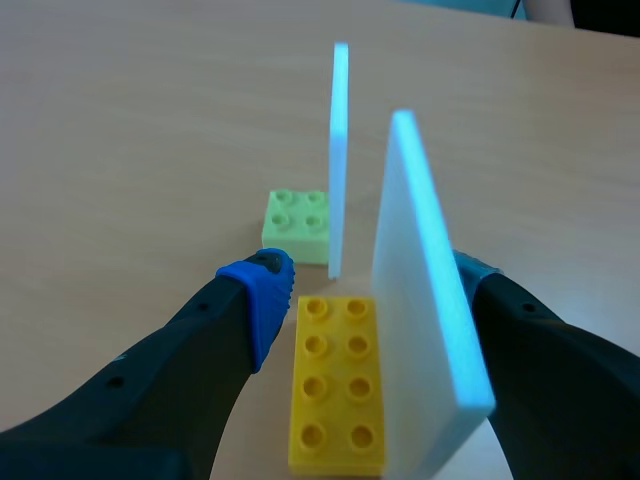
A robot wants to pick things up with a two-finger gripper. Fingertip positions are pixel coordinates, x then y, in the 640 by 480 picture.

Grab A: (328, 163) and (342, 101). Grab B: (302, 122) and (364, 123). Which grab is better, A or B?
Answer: B

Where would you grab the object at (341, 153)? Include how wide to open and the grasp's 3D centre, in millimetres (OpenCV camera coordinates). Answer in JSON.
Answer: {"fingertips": [[298, 150], [368, 154]], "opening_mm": 28, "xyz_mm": [4, -38, 157]}

